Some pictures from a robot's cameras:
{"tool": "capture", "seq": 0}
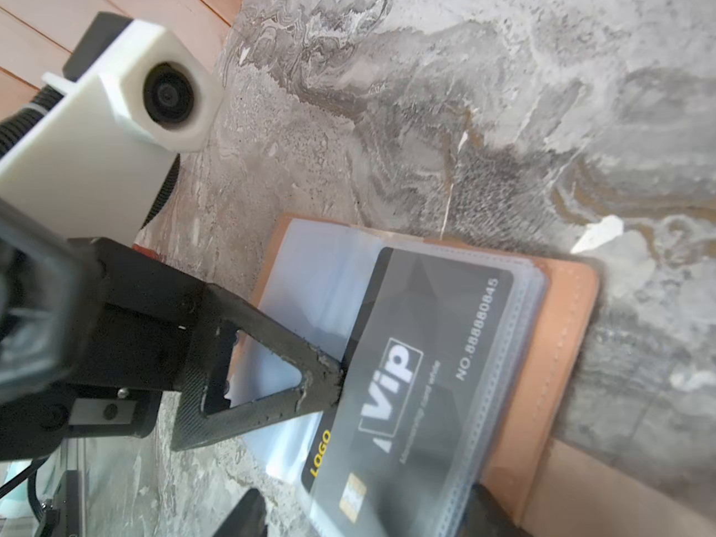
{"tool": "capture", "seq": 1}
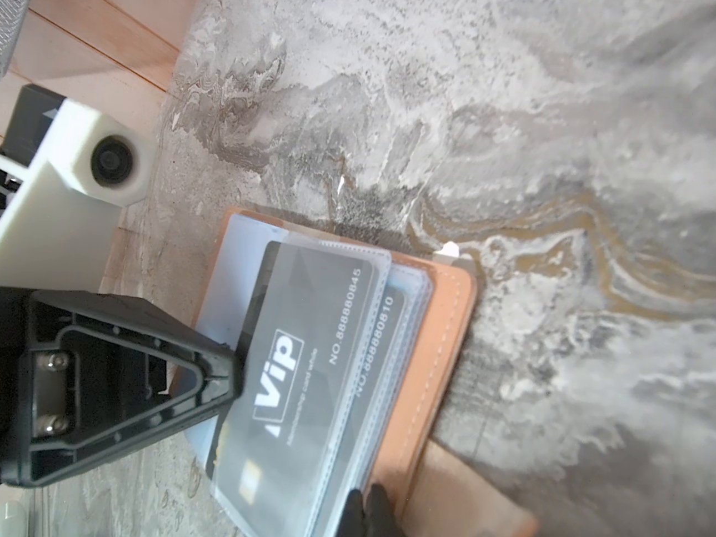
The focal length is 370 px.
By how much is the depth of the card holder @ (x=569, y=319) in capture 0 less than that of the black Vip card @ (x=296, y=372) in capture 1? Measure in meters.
0.025 metres
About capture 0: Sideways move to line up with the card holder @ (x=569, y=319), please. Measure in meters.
Right 0.053 metres
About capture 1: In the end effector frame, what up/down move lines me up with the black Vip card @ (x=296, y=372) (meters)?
Up 0.013 metres
